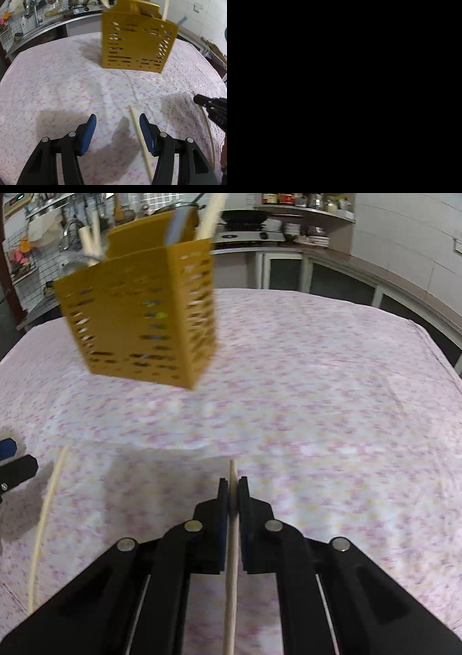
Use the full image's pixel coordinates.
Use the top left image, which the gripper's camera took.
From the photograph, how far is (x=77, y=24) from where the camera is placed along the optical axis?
0.741 metres

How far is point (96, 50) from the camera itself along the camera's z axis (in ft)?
0.861

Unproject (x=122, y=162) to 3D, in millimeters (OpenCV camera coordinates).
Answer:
(12, 101, 112)

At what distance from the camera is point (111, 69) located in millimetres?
221

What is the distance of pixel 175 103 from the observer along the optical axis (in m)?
0.174

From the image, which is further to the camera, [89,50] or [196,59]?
[196,59]

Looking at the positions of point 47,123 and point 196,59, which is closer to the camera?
point 47,123

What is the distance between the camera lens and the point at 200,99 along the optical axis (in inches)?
5.74

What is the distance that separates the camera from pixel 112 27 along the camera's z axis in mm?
146

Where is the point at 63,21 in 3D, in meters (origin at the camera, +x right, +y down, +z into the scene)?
(-0.452, -0.618, 0.594)

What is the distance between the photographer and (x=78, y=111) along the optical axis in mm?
157

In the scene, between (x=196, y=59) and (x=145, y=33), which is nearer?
(x=145, y=33)

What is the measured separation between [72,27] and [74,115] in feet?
3.059

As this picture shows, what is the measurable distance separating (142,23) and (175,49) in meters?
0.295

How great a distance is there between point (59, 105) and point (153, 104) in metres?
0.177

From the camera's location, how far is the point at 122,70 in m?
0.221

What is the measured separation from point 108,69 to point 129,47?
0.069 metres
